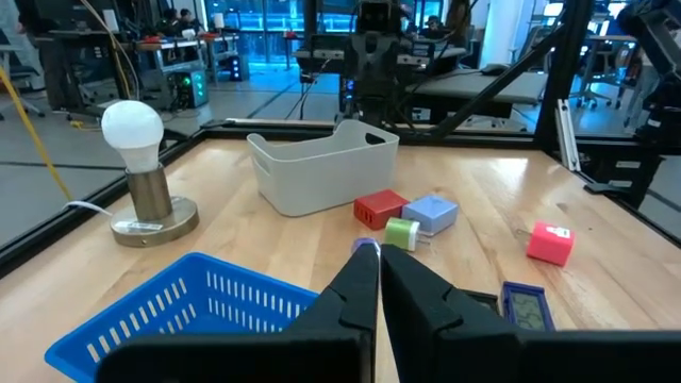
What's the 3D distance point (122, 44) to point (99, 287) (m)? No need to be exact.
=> 4.29 metres.
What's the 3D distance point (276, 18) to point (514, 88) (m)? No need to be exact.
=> 3.89 metres.
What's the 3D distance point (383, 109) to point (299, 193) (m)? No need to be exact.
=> 0.33 metres.
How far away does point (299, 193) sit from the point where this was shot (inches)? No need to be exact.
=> 19 inches.
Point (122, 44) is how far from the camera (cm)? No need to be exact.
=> 367 centimetres.
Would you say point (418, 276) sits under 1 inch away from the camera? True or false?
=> False.
